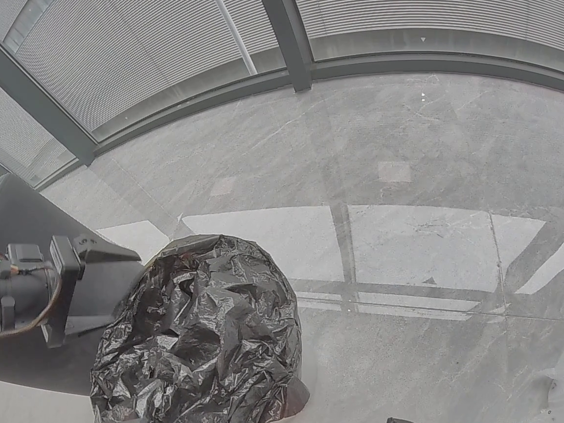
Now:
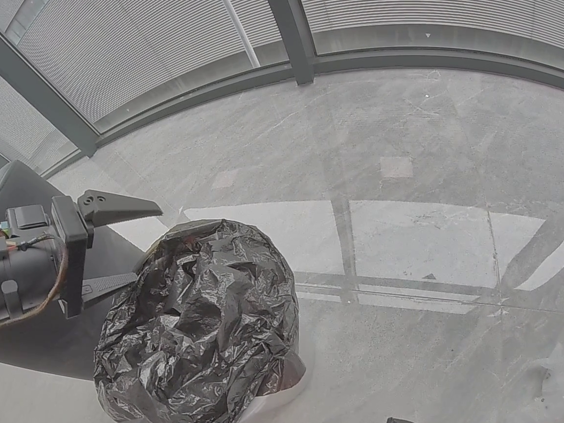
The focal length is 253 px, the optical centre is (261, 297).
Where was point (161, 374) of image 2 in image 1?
[158, 405]
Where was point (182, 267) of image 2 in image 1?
[179, 286]
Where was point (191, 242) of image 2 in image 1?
[188, 259]
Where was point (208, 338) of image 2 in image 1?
[207, 367]
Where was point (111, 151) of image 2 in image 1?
[109, 159]
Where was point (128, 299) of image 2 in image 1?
[125, 318]
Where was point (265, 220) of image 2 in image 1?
[265, 230]
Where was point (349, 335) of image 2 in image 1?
[352, 349]
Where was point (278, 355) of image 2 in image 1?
[281, 382]
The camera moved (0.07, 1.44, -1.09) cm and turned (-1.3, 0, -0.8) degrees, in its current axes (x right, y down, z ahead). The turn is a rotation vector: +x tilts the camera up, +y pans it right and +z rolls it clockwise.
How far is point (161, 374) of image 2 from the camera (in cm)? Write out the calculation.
In image 1: (158, 405)
Lens distortion: too large to triangulate
Depth ≈ 17.9 cm
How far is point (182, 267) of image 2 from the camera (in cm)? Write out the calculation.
In image 1: (179, 286)
Lens distortion: small
Corrected for the turn = (179, 286) rotated by (1.3, 0, 0.8) degrees = (179, 279)
Shift in y = 279 - 267 = 12 px
Pixels from centre = 279 - 297 = -18 px
Depth = (focal length × move down - pixels from centre × move ahead) / shift = (253 × 1.44 - (-18) × (-1.09)) / 12 = (364.32 - 19.62) / 12 = 344.7 / 12 = 28.7 cm
